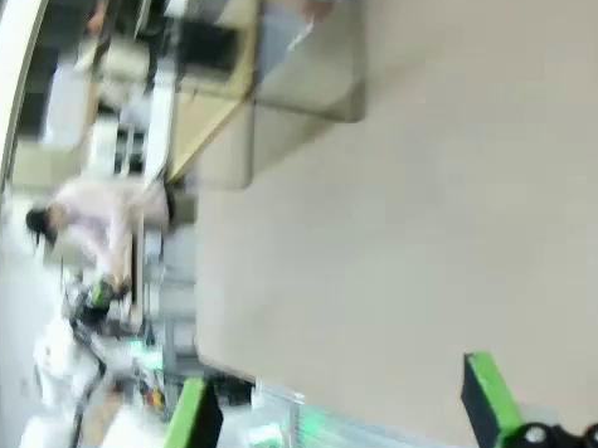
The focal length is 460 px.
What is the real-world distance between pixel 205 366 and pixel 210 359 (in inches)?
57.34

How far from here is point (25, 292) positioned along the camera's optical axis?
5290mm

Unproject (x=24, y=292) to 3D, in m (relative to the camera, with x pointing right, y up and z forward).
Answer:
(-3.687, -0.893, 5.281)

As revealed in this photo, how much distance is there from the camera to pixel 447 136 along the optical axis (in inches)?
17.41

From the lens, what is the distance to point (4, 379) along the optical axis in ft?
16.04

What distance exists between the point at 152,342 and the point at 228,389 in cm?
55.0

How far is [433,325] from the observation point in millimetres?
442

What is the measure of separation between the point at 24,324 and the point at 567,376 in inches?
250.91

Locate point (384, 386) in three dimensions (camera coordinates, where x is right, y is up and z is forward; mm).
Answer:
(99, -191, 502)

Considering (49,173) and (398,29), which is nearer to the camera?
(398,29)

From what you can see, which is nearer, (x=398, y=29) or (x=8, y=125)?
(x=398, y=29)

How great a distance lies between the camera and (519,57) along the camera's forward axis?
14.20 inches

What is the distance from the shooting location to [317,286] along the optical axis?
2.145ft

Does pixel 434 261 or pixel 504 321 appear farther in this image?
pixel 434 261

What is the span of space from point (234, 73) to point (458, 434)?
487 mm

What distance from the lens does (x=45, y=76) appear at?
5084 millimetres

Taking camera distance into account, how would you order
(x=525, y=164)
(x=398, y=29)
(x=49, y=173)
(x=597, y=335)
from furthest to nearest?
(x=49, y=173)
(x=398, y=29)
(x=525, y=164)
(x=597, y=335)

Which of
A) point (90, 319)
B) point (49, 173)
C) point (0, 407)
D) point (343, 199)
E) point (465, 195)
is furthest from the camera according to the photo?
point (49, 173)

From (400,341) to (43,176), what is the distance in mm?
6343

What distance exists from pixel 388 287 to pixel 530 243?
0.20 meters

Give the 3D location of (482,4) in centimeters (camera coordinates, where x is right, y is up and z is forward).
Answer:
(18.4, 22.6, 40.0)

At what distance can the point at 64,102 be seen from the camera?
0.66 m

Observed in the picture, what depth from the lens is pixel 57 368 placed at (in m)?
1.03
